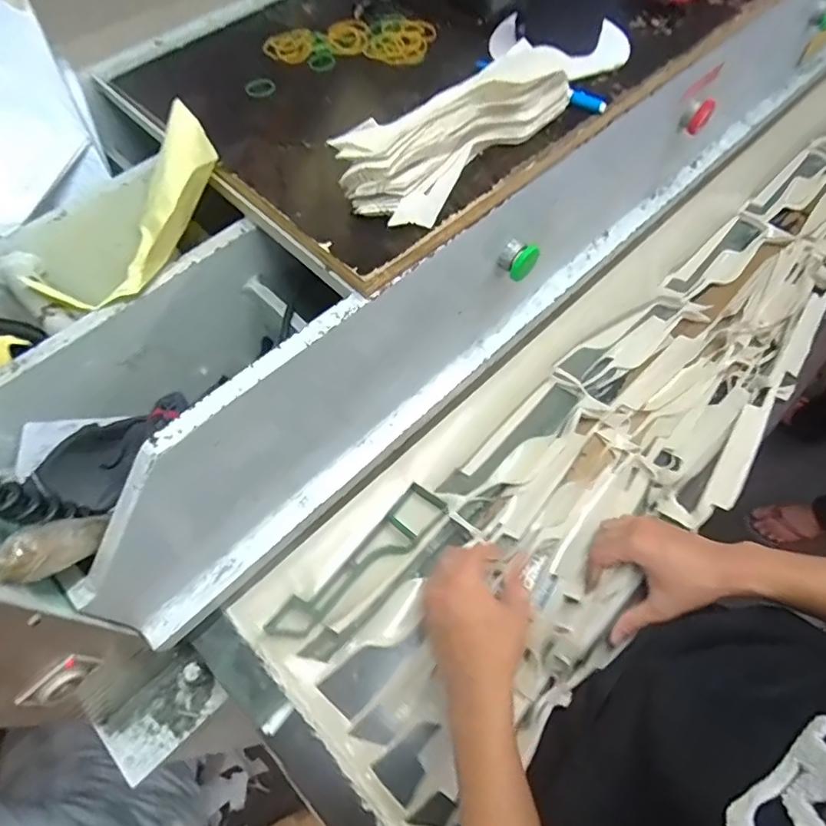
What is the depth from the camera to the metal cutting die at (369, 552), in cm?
56.2
